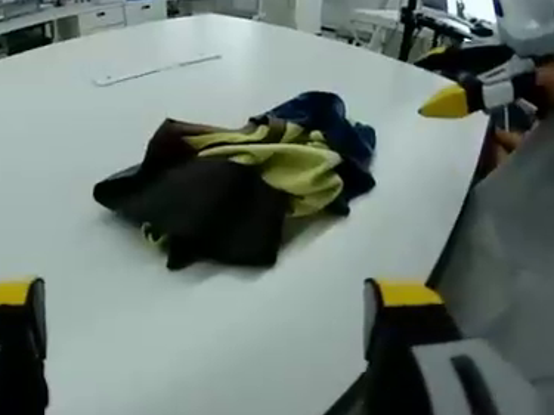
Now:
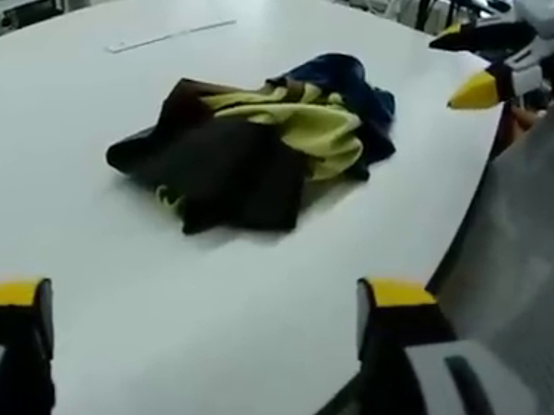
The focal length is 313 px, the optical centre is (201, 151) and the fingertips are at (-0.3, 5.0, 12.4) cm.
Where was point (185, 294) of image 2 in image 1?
[169, 327]
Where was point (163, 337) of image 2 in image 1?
[149, 366]
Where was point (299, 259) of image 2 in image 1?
[280, 292]
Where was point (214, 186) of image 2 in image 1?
[197, 224]
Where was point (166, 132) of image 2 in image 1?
[150, 171]
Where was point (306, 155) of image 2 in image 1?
[286, 193]
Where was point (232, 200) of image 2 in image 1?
[214, 237]
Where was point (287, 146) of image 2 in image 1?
[267, 185]
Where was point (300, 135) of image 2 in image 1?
[280, 173]
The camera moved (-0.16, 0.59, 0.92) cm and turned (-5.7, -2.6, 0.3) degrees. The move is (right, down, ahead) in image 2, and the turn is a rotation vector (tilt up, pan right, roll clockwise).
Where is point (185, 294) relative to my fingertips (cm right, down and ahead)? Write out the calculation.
Match in image 1: (169, 327)
Lens distortion: too large to triangulate
Depth ≈ 18.4 cm
Right of the camera ≈ -1.0 cm
Down from the camera ≈ 9.1 cm
Offset = (right, down, depth) - fingertips = (-1.0, 9.1, 18.4) - (-0.3, 5.0, 12.4) = (-0.7, 4.1, 6.0) cm
Would the fingertips close on that exact spot? no
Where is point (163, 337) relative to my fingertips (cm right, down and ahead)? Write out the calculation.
Match in image 1: (149, 366)
Lens distortion: too large to triangulate
Depth ≈ 16.0 cm
Right of the camera ≈ -2.3 cm
Down from the camera ≈ 10.9 cm
Offset = (right, down, depth) - fingertips = (-2.3, 10.9, 16.0) - (-0.3, 5.0, 12.4) = (-2.0, 5.9, 3.6) cm
Would the fingertips close on that exact spot? no
